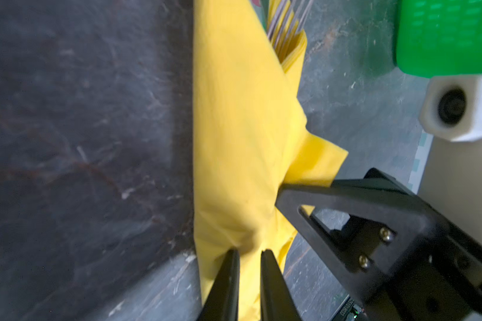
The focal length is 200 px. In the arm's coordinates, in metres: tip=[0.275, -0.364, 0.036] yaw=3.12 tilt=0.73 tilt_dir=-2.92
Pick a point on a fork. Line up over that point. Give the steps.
Fork: at (287, 11)
Spot straight below the gripper: (218, 235)
Offset right in the image: about 0.049 m
Offset up in the image: about 0.110 m
Image right, in the arm's axes = (cos(yaw), sin(yaw)) = (cos(3.12), sin(3.12)) = (-1.000, 0.022)
Image up, in the arm's axes = (-sin(yaw), cos(yaw)) = (-0.022, -1.000)
Move = offset right * image right + offset up * image up = 0.049 * (-1.000, 0.022) + 0.110 * (-0.022, -1.000) = (-0.051, -0.109) m
Target = tip + move = (0.275, -0.364) + (-0.051, -0.109) = (0.224, -0.473) m
Distance to move = sqrt((-0.051)^2 + (-0.109)^2) = 0.120 m
Lined up already (within 0.02 m)? 0.120 >= 0.02, so no
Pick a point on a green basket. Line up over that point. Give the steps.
Green basket: at (463, 29)
Spot straight below the gripper: (218, 235)
Offset right in the image: about 0.205 m
Offset up in the image: about 0.114 m
Image right, in the arm's axes = (cos(yaw), sin(yaw)) = (cos(3.12), sin(3.12)) = (-1.000, 0.022)
Image up, in the arm's axes = (-sin(yaw), cos(yaw)) = (-0.022, -1.000)
Move = offset right * image right + offset up * image up = 0.205 * (-1.000, 0.022) + 0.114 * (-0.022, -1.000) = (-0.208, -0.109) m
Target = tip + move = (0.275, -0.364) + (-0.208, -0.109) = (0.067, -0.473) m
Distance to move = sqrt((-0.208)^2 + (-0.109)^2) = 0.235 m
Lined up already (within 0.02 m)? 0.235 >= 0.02, so no
